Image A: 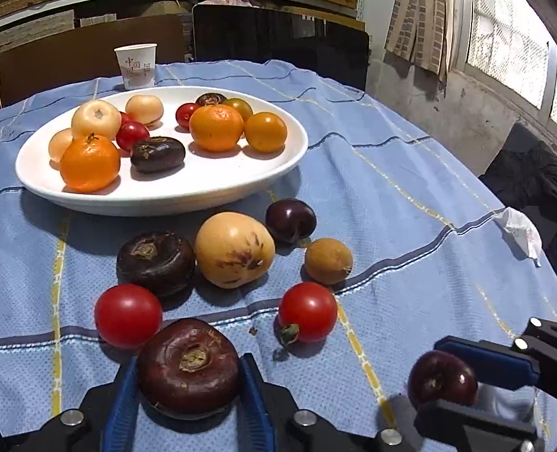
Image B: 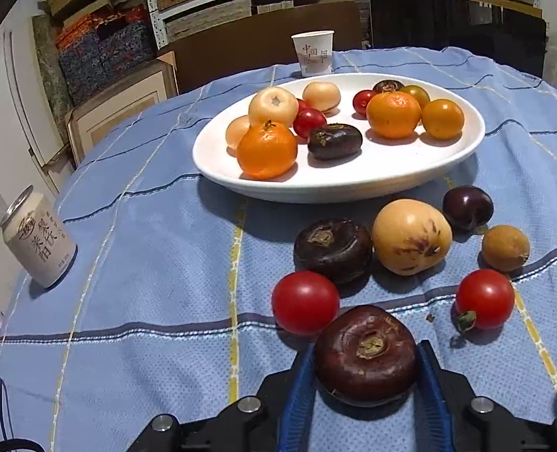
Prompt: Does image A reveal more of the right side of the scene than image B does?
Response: yes

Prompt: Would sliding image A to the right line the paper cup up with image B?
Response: yes

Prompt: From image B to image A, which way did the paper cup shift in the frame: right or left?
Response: left

